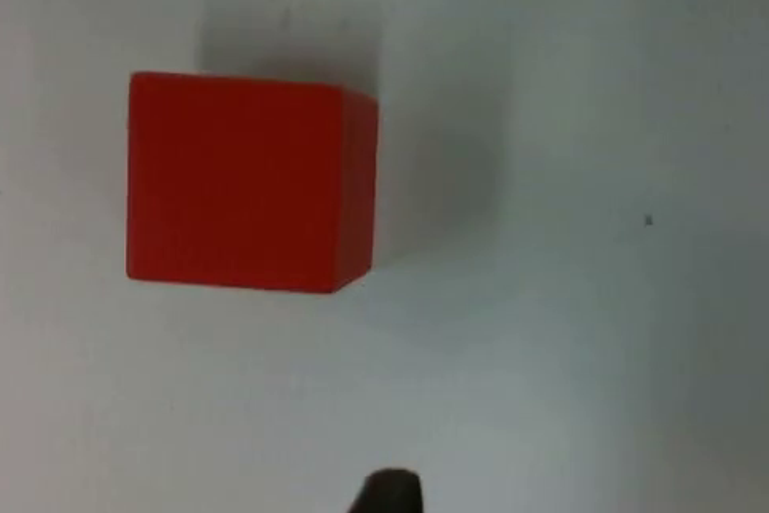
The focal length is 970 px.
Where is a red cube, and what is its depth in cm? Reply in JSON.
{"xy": [253, 171], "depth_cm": 22.1}
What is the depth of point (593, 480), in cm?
27.1
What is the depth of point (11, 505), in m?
0.286
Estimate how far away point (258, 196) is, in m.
0.222
